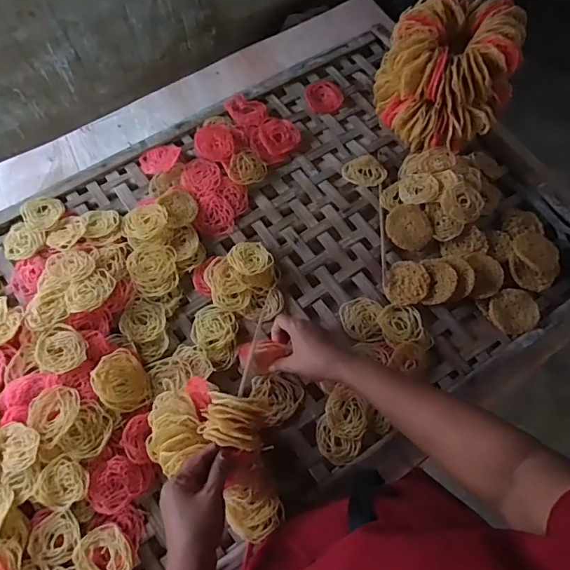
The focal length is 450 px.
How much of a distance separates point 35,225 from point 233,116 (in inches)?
14.49

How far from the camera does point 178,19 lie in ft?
4.164

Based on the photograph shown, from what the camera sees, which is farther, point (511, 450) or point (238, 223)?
point (238, 223)

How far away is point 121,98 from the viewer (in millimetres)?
1342

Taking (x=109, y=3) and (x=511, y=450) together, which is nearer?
(x=511, y=450)

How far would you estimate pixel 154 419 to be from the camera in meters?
0.557

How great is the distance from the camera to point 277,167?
0.769 m

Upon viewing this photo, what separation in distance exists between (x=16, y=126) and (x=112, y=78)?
29.0 cm

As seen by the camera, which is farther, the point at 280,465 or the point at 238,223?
the point at 238,223

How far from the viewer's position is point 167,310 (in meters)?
0.670

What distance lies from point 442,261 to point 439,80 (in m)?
0.252

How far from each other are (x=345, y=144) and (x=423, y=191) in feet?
0.549

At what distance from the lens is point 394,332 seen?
0.657 meters

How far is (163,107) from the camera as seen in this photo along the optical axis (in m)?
0.810

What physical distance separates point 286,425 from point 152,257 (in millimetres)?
312

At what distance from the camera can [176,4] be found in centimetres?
123.3

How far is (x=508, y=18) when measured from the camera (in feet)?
1.964

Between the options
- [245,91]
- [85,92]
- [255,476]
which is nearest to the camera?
[255,476]

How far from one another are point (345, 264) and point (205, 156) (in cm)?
29.2

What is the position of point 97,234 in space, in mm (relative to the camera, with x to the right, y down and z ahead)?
(-286, -77, 692)

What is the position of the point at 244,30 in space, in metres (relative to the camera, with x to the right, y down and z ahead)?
(-0.126, -0.789, 1.391)

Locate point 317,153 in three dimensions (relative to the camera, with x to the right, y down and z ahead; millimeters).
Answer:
(56, -227, 775)

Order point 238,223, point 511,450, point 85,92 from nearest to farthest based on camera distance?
point 511,450, point 238,223, point 85,92
